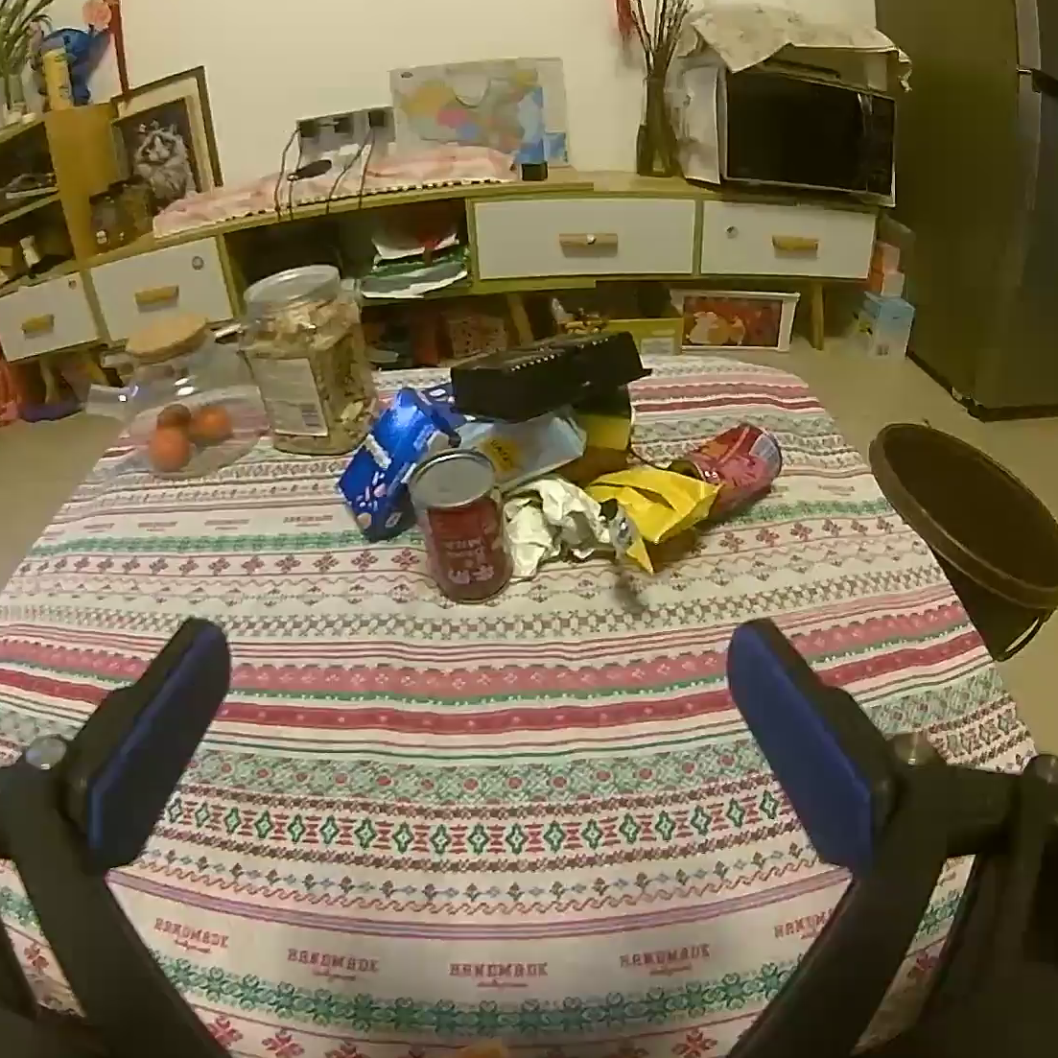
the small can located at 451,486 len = 3.7 inches
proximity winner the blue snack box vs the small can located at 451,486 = the small can
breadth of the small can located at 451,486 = 1.8 inches
